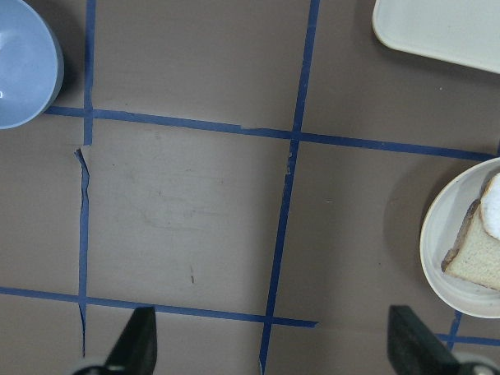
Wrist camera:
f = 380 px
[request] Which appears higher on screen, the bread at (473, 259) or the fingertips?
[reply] The bread at (473, 259).
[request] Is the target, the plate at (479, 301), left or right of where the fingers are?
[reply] Right.
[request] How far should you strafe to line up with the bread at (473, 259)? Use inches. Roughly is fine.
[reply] Right by 10in.
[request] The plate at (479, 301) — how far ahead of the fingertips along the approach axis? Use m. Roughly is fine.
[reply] 0.30m.
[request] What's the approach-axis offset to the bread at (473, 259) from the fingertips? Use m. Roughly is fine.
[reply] 0.29m.
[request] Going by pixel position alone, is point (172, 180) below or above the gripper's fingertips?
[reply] Above.
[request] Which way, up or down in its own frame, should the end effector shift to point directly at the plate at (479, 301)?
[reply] Down.
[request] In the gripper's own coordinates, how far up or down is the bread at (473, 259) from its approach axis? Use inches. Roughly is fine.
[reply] Down by 3in.
